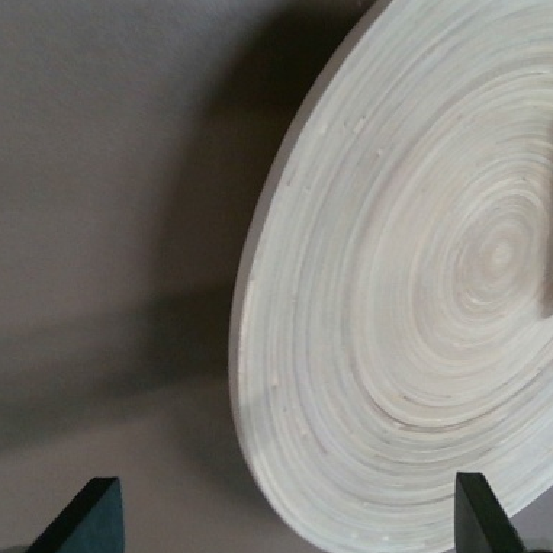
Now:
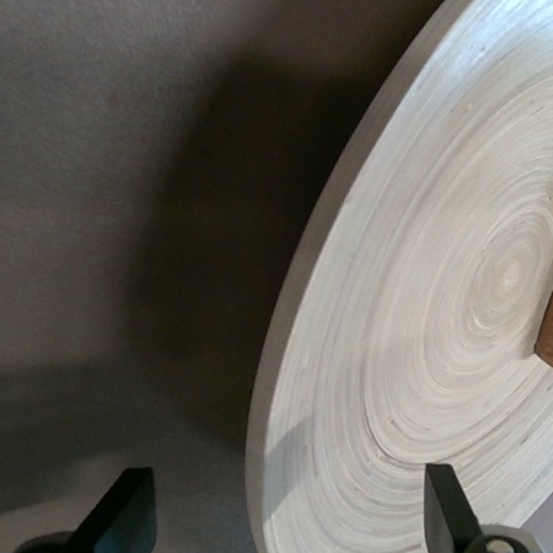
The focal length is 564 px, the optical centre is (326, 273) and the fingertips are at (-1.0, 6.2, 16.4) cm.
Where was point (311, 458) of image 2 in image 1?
[315, 441]
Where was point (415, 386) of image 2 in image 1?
[421, 365]
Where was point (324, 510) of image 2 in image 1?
[342, 476]
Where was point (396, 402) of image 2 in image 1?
[404, 381]
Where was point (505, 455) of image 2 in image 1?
[545, 405]
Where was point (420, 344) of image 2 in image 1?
[414, 332]
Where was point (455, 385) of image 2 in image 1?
[468, 356]
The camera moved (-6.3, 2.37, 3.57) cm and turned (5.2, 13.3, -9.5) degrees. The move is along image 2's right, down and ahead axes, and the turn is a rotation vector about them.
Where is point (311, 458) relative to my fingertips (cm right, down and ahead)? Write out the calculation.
In image 1: (315, 441)
Lens distortion: small
Without the rotation = (315, 441) rotated by (-5.2, -13.3, 9.5) degrees = (144, 490)
Parallax in x = 144 - 311 = -167 px
Pixels from centre = 144 - 326 = -182 px
Depth = (focal length * move right - pixels from centre * move ahead) / parallax = (564 * (-6.3) - (-182) * 3.57) / (-167) = (-3553.2 - (-649.74)) / (-167) = -2903.46 / (-167) = 17.4 cm
Right of the camera = (x - centre x) * depth / focal length = (311 - 326) * 17.4 / 564 = -0.5 cm
Down from the camera = (y - centre y) * depth / focal length = (458 - 273) * 17.4 / 564 = 5.7 cm
Offset = (right, down, depth) - fingertips = (-0.5, 5.7, 17.4) - (-1.0, 6.2, 16.4) = (0.5, -0.5, 1.0) cm
Is that point where the fingertips would close? maybe
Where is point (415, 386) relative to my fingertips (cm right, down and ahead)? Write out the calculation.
In image 1: (421, 365)
Lens distortion: small
Without the rotation = (421, 365) rotated by (-5.2, -13.3, 9.5) degrees = (269, 421)
Parallax in x = 269 - 415 = -146 px
Pixels from centre = 269 - 326 = -57 px
Depth = (focal length * move right - pixels from centre * move ahead) / parallax = (564 * (-6.3) - (-57) * 3.57) / (-146) = (-3553.2 - (-203.49)) / (-146) = -3349.71 / (-146) = 22.9 cm
Right of the camera = (x - centre x) * depth / focal length = (415 - 326) * 22.9 / 564 = 3.6 cm
Down from the camera = (y - centre y) * depth / focal length = (386 - 273) * 22.9 / 564 = 4.6 cm
Offset = (right, down, depth) - fingertips = (3.6, 4.6, 22.9) - (-1.0, 6.2, 16.4) = (4.6, -1.6, 6.5) cm
Is that point where the fingertips would close? no
